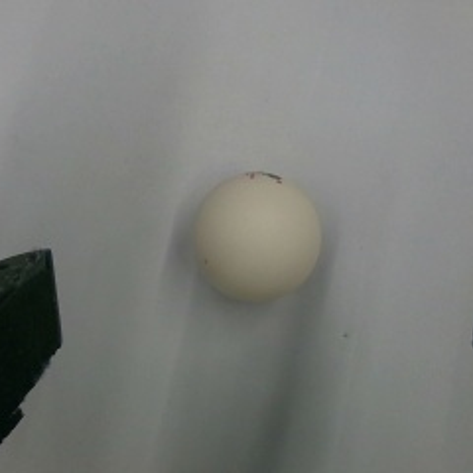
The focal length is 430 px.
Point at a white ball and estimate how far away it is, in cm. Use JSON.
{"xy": [259, 227], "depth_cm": 12.0}
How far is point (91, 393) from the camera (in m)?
0.154
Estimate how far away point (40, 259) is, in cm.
8.1
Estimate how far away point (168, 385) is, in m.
0.152
